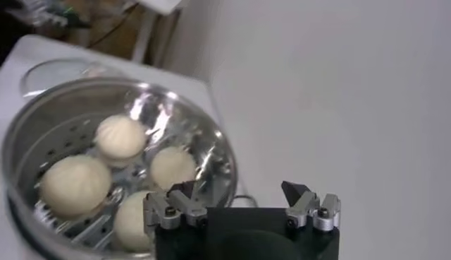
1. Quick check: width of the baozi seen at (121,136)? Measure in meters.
about 0.08 meters
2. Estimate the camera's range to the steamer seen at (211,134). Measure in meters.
about 0.43 meters
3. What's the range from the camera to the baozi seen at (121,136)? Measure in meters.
about 0.37 meters
